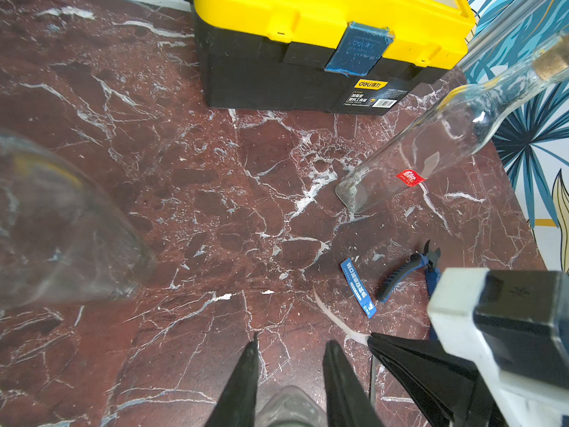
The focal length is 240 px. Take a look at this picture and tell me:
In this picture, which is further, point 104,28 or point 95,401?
point 104,28

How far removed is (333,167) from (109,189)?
0.30m

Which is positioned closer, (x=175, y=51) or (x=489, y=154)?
(x=175, y=51)

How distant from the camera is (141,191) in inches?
11.22

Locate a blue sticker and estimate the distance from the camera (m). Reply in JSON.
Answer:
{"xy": [358, 288], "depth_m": 0.346}

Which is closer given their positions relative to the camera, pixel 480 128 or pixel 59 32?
pixel 480 128

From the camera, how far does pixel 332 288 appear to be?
333 millimetres

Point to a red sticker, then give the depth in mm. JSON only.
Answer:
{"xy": [410, 178], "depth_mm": 273}

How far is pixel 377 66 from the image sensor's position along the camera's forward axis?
313 millimetres

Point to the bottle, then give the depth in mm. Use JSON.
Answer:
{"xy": [289, 406], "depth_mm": 268}

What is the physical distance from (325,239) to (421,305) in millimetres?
188

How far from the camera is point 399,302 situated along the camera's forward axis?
0.36 metres

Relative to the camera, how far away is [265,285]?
0.996 ft

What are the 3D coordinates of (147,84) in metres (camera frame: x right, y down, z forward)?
(-0.178, -0.158, 0.323)

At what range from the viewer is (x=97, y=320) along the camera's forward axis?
24.0cm

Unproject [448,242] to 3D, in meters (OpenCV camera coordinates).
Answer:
(0.302, 0.050, 0.439)

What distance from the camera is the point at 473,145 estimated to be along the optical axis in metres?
0.22

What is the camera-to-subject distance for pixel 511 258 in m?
0.49

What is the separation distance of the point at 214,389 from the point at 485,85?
372 mm

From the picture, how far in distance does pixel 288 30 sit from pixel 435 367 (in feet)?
0.97
